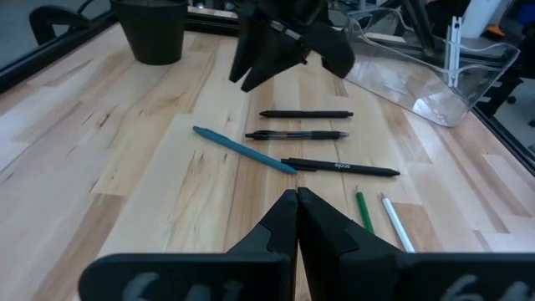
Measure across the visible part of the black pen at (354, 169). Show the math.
True span: about 14.4 cm
Edges: (282, 162), (399, 174)
Apparent span = sqrt((399 - 282)^2 + (174 - 162)^2) = 118 px
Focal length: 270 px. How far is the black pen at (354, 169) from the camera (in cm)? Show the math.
Depth = focal length * true span / apparent span = 270 * 14.4 / 118 = 32.9 cm
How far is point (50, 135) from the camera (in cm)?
31.2
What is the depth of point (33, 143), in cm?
30.0
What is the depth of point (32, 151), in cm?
29.0
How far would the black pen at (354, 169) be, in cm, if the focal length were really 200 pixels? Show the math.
Depth = focal length * true span / apparent span = 200 * 14.4 / 118 = 24.4 cm
